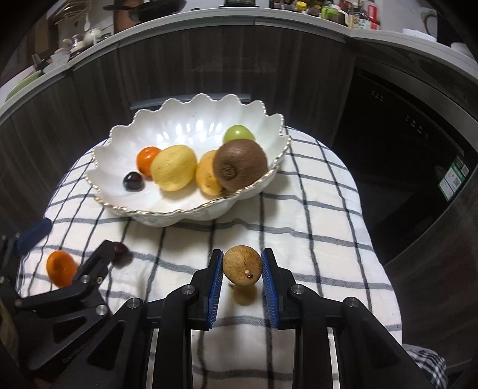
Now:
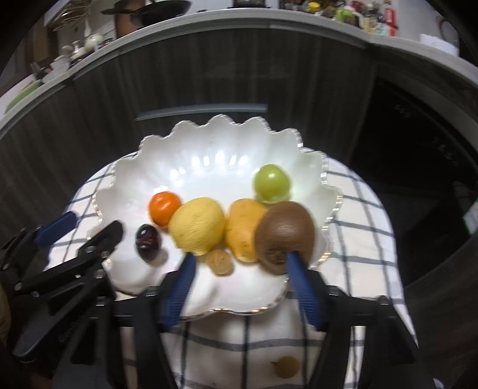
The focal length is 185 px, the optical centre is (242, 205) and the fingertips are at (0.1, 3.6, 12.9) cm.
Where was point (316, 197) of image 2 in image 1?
[274, 146]
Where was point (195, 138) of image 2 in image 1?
[180, 111]
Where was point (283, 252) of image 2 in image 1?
[232, 166]
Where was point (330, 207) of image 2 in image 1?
[281, 148]
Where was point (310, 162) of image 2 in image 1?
[272, 123]
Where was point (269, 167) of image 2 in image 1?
[236, 127]
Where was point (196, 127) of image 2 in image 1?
[181, 103]
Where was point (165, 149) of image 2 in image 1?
[154, 120]
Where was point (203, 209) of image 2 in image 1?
[178, 150]
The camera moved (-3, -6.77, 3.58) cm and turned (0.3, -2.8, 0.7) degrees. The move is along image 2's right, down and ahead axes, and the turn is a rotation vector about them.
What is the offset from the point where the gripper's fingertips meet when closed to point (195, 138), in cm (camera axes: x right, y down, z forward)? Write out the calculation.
Same point in image 1: (180, 111)
Lens distortion: too large to triangulate
Depth ≈ 28.2 cm
Right of the camera ≈ -7.6 cm
Down from the camera ≈ -11.0 cm
Offset = (right, down, depth) - fingertips = (-7.6, -11.0, 28.2) - (0.1, 3.6, 12.9) = (-7.7, -14.6, 15.3) cm
Between the fingers? no
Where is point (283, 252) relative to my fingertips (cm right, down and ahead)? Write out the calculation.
Same point in image 1: (232, 166)
Lens distortion: small
Corrected for the turn = (232, 166) rotated by (-0.3, 2.8, -0.7) degrees = (241, 167)
Disparity in y = 167 - 252 = -85 px
Pixels from centre = 167 - 205 = -38 px
Depth = (focal length × move down - pixels from centre × move ahead) / disparity = (185 × (-6.77) - (-38) × 3.58) / (-85) = (-1252.45 - (-136.04)) / (-85) = -1116.41 / (-85) = 13.1 cm
Right of the camera = (x - centre x) × depth / focal length = (283 - 242) × 13.1 / 185 = 2.9 cm
Down from the camera = (y - centre y) × depth / focal length = (252 - 205) × 13.1 / 185 = 3.3 cm
Offset = (right, down, depth) - fingertips = (2.9, 3.3, 13.1) - (0.1, 3.6, 12.9) = (2.8, -0.3, 0.2) cm
Between the fingers? maybe
